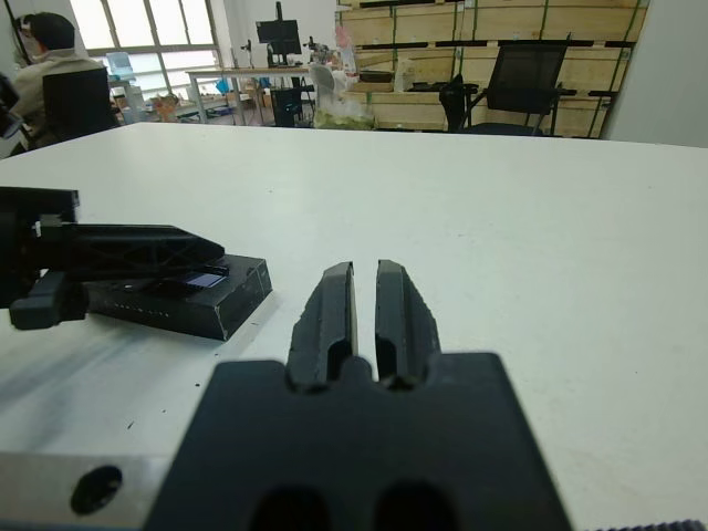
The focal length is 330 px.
At which pixel can you see a black box, and how far away, in m? -> (167, 309), 0.190 metres
